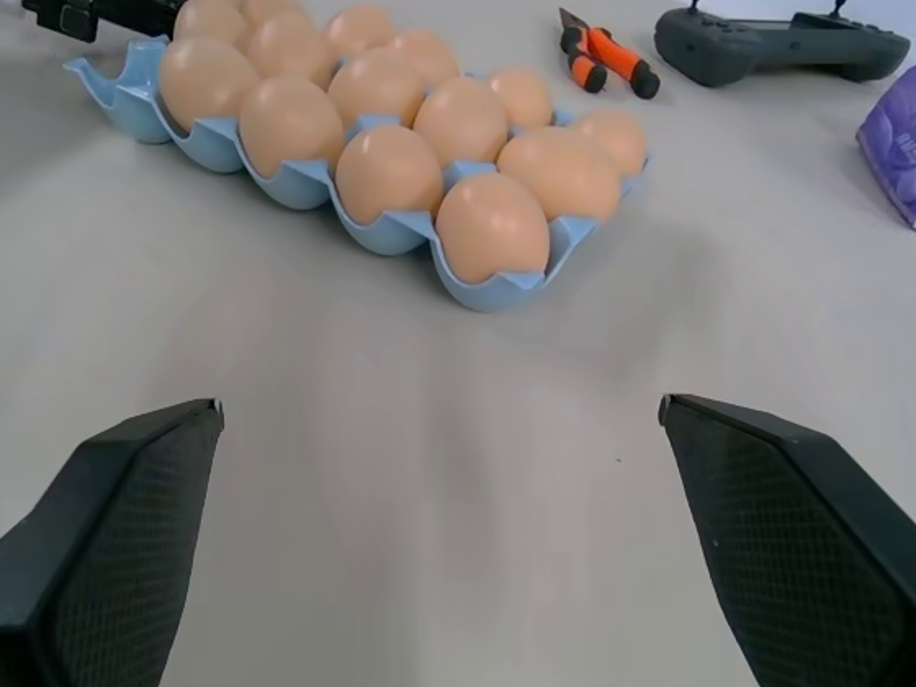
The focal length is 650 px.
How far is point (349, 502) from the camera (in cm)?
18.5
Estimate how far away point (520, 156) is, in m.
0.265
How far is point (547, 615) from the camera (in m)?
0.169
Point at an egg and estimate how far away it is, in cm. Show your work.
Position in the image: (386, 172)
Opposite edges: (335, 181), (438, 164)
Apparent span = sqrt((438 - 335)^2 + (181 - 164)^2) = 104 px
True span: about 4.0 cm
Depth = focal length * true span / apparent span = 650 * 4.0 / 104 = 25.0 cm
